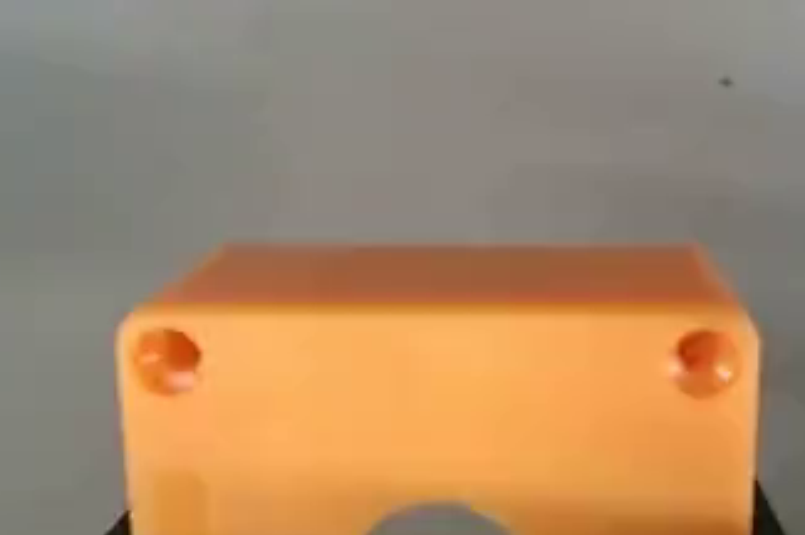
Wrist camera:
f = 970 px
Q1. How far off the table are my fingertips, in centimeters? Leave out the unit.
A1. 23.1

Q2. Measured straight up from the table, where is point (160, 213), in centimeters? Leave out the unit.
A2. 0.0

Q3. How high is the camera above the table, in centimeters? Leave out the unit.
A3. 37.5

